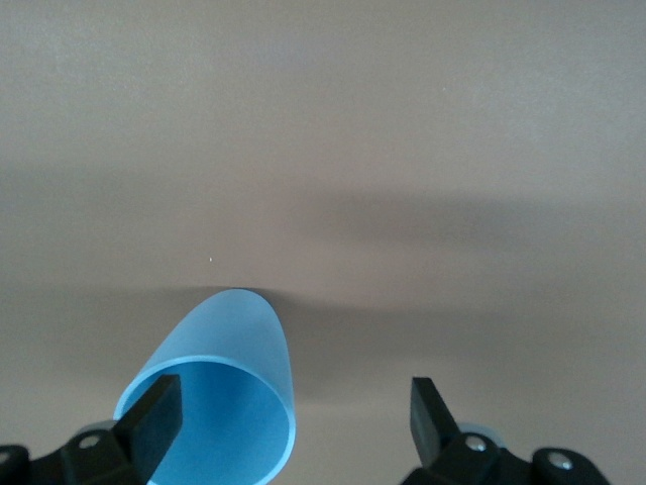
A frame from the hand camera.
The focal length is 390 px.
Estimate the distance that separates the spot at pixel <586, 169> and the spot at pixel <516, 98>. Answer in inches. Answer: 2.7in
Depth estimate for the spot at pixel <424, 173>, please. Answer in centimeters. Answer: 25.1cm
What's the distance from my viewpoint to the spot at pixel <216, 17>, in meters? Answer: 0.221m
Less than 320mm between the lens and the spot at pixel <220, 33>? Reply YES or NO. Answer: YES
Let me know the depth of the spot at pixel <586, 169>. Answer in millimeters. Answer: 256mm
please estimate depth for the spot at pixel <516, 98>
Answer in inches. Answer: 9.5in
